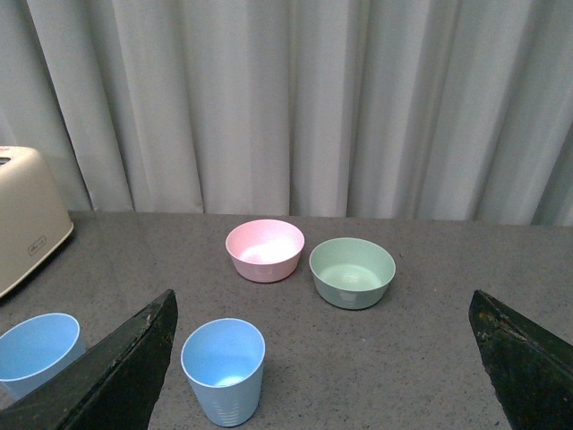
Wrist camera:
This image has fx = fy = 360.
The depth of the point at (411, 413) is 0.357 m.
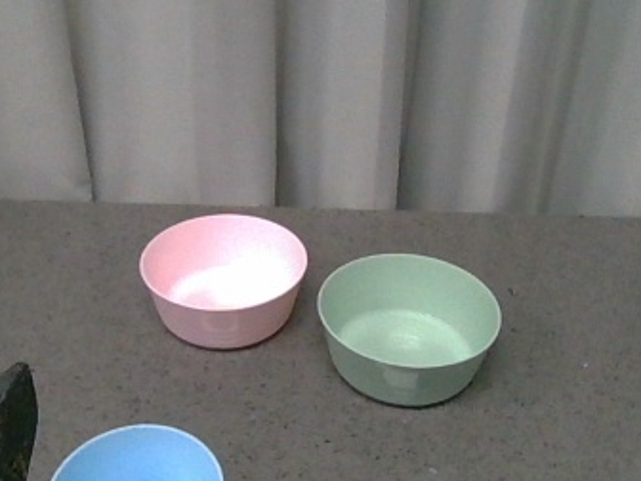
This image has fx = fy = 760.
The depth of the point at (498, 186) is 0.709 m.
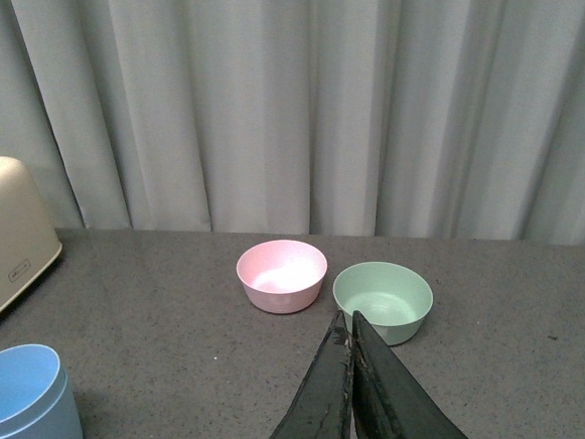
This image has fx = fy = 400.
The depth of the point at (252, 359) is 0.449 m.
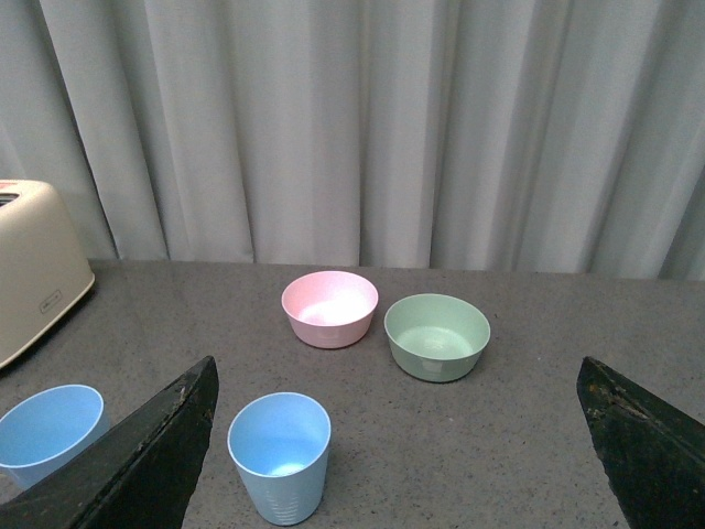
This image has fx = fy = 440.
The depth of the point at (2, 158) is 0.623 m.
